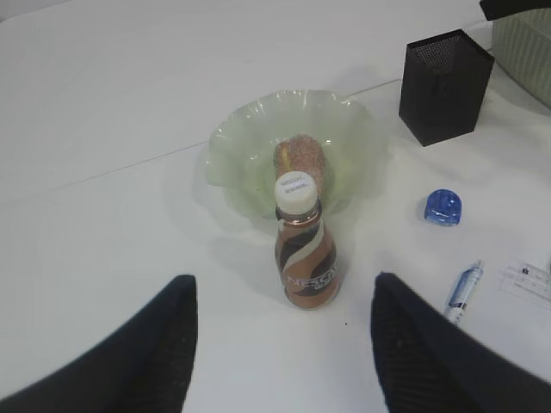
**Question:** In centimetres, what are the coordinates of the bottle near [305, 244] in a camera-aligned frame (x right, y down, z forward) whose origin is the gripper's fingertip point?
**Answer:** [2.1, 1.1, 22.5]

